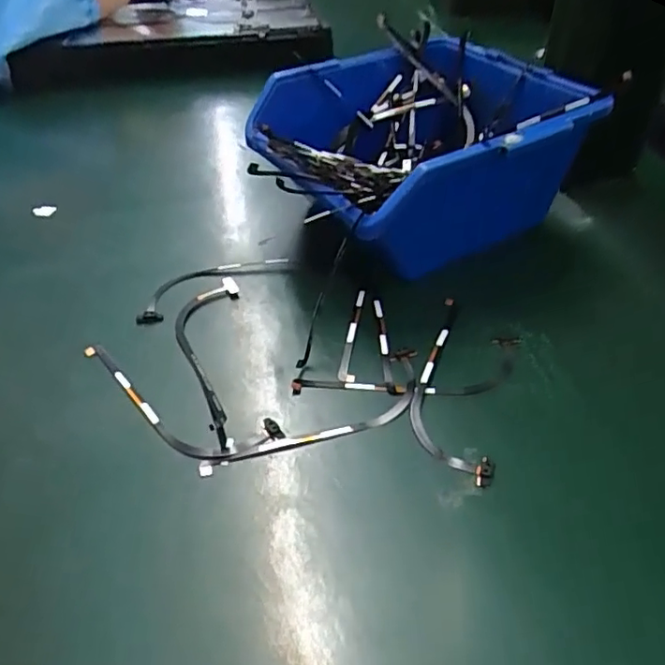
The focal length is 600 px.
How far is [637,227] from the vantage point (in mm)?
297

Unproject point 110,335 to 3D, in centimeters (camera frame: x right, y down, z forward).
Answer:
(-8.7, 0.1, 23.6)

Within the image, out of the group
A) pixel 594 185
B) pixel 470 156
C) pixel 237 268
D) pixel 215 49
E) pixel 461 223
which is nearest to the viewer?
pixel 470 156

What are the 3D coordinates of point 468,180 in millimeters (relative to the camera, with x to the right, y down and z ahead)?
(51, -57, 223)

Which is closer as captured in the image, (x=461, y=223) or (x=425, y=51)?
(x=461, y=223)

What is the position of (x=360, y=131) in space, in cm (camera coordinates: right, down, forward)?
(1.3, -9.8, 29.3)

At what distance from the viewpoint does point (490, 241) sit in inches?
10.54

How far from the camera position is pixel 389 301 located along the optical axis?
252mm

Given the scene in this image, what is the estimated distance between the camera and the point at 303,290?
0.859ft

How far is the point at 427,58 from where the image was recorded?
0.304 m

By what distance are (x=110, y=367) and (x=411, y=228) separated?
4.94 inches

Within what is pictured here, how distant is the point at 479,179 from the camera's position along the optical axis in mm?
225

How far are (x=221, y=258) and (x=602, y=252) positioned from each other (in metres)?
0.179

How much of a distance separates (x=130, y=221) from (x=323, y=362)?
150mm

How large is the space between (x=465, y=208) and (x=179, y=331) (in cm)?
12.3

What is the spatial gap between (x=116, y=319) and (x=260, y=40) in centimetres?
30.9

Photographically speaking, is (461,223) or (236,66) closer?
(461,223)

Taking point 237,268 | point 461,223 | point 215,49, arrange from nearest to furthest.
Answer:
point 461,223 < point 237,268 < point 215,49

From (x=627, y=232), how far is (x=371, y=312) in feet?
0.474

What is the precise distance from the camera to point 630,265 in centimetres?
29.0

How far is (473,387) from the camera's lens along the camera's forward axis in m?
0.212

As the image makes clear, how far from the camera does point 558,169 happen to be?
256 mm
